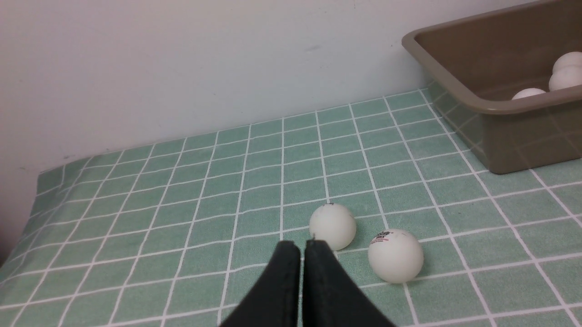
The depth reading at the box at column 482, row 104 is 13.1 in.
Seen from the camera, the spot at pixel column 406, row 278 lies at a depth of 11.4 in.
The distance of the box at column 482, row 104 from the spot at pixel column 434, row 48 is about 7.0 in.
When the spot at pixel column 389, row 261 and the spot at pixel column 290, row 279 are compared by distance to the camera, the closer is the spot at pixel column 290, row 279.
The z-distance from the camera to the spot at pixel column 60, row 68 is 19.8 in.
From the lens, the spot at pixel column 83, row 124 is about 21.4 in away.
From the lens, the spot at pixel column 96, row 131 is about 21.7 in away.
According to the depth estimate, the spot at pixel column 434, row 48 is 19.0 in from the camera.
